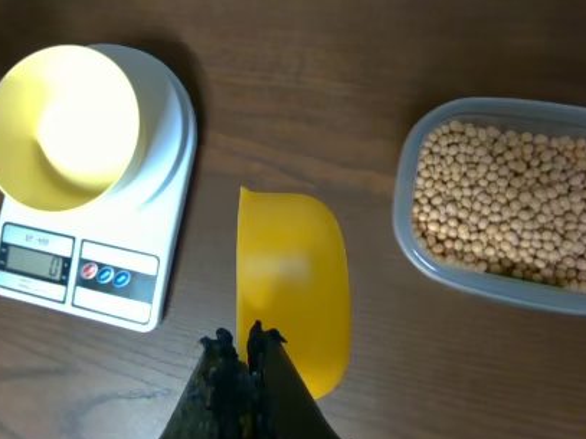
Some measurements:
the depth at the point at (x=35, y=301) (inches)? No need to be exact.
14
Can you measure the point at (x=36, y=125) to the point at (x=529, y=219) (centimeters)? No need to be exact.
35
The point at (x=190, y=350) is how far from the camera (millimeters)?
367
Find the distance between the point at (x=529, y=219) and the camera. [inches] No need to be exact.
12
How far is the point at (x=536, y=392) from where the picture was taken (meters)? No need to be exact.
0.36
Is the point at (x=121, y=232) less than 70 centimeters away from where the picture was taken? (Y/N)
Y
